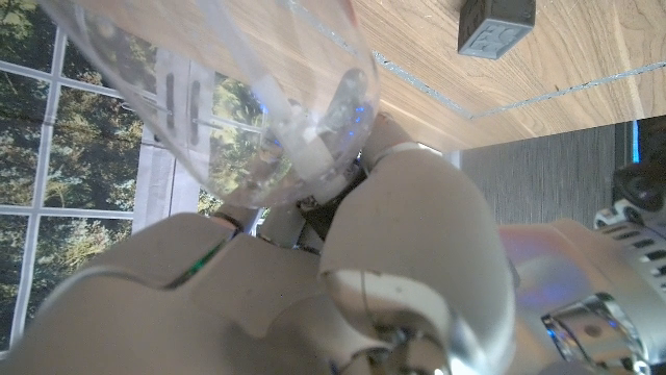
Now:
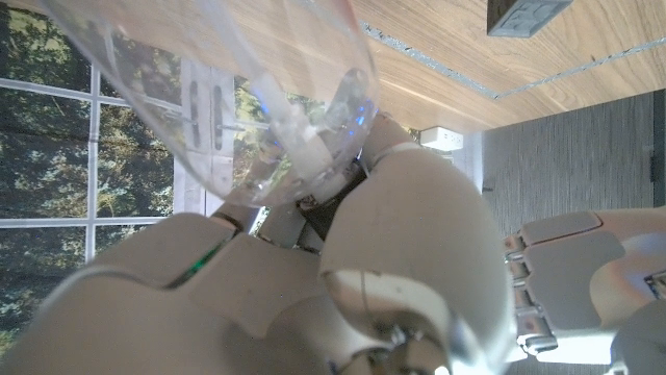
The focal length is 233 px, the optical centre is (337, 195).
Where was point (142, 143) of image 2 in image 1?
[105, 131]
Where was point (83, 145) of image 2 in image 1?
[36, 127]
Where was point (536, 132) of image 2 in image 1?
[512, 157]
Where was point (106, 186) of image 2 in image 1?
[58, 174]
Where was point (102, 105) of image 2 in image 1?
[63, 88]
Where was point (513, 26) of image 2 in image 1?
[481, 47]
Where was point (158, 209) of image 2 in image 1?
[117, 203]
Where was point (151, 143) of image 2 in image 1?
[116, 132]
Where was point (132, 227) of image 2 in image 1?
[85, 220]
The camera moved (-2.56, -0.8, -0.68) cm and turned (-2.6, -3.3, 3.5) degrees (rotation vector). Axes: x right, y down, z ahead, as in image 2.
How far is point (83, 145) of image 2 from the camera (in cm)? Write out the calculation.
In image 1: (36, 127)
Lens distortion: small
Corrected for the turn = (36, 127) rotated by (2.6, 3.3, -3.5) degrees = (63, 138)
Parallax in x = 63 − 83 = -20 px
Pixels from centre = 63 − 337 = -274 px
Depth = (focal length × move right − pixels from centre × move ahead) / parallax = (233 × (-2.56) − (-274) × (-0.68)) / (-20) = (-596.48 − 186.32) / (-20) = -782.8 / (-20) = 39.1 cm
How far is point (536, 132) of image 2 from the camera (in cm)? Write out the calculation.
In image 1: (512, 157)
Lens distortion: small
Corrected for the turn = (512, 157) rotated by (2.6, 3.3, -3.5) degrees = (533, 132)
Parallax in x = 533 − 536 = -3 px, too small to triangulate
Estimated depth ≈ 130.1 cm
